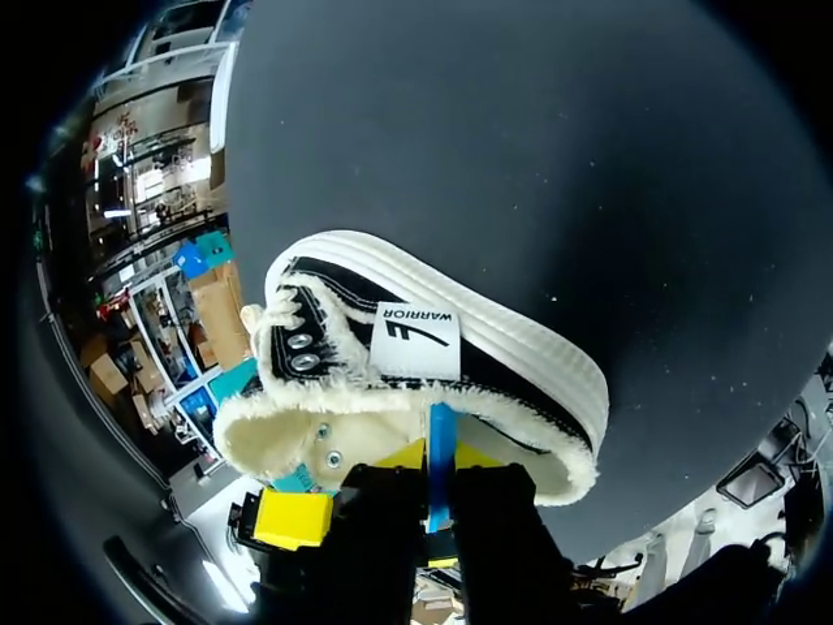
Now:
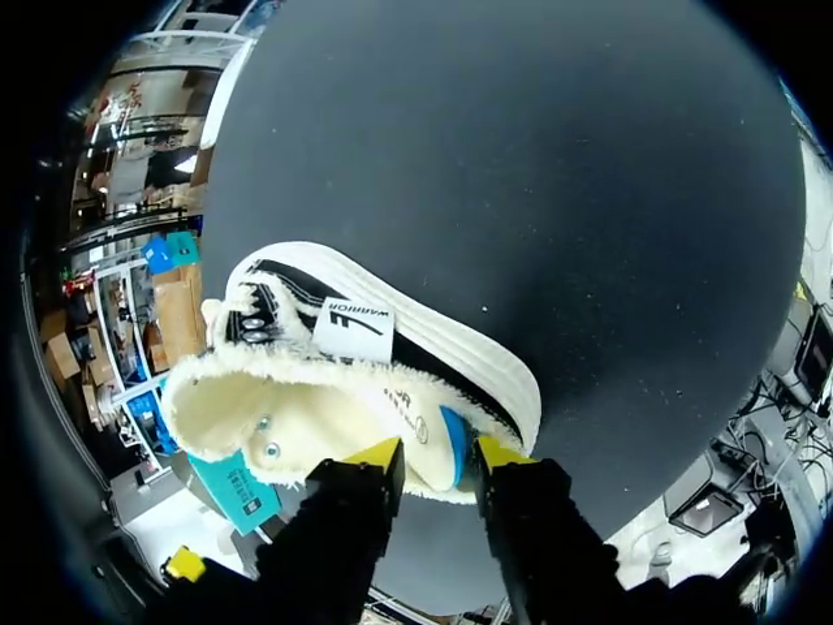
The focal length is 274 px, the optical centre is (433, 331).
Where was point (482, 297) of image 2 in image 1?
[547, 285]
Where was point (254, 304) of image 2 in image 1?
[297, 313]
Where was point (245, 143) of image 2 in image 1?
[257, 138]
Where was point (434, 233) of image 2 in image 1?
[487, 214]
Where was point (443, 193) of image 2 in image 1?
[491, 168]
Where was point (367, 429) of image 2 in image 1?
hidden
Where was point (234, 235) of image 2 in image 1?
[264, 230]
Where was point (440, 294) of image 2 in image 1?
[500, 282]
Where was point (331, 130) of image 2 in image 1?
[348, 111]
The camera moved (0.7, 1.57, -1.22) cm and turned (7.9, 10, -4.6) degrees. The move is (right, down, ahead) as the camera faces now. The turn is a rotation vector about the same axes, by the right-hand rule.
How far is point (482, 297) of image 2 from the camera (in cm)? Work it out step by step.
Match in image 1: (547, 285)
Lens distortion: small
Without the rotation = (547, 285) rotated by (-7.9, -10, 4.6) degrees = (495, 331)
Shift in y = 331 - 297 = 34 px
Pixels from centre = 331 - 331 = 0 px
Depth = (focal length × move down - pixels from centre × move ahead) / shift = (274 × 1.57 - 0 × (-1.22)) / 34 = (430.18 - 0) / 34 = 430.18 / 34 = 12.7 cm
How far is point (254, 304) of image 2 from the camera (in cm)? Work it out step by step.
Match in image 1: (297, 313)
Lens distortion: too large to triangulate
Depth ≈ 12.8 cm
